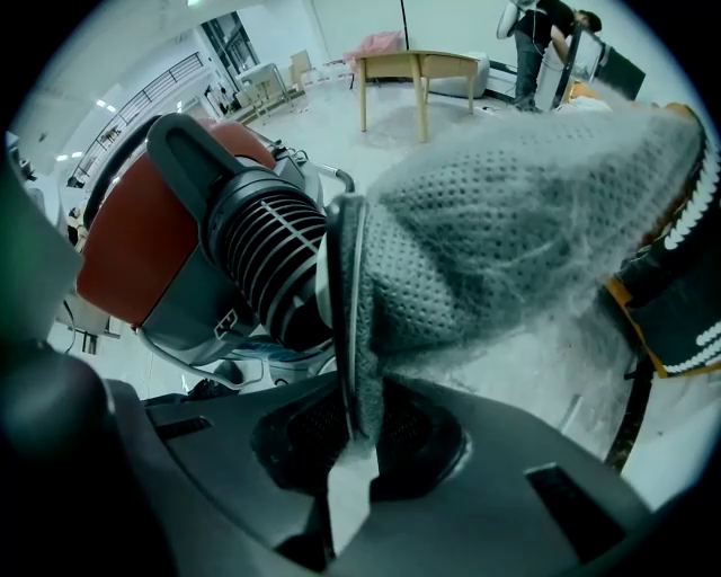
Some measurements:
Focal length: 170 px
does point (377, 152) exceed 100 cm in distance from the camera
no
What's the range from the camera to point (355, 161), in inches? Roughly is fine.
28 in
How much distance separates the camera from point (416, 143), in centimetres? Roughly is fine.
70 cm
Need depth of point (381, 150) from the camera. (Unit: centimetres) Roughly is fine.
71 cm
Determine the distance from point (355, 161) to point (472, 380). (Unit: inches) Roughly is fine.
37 in
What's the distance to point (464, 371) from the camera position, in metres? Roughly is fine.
0.34 m
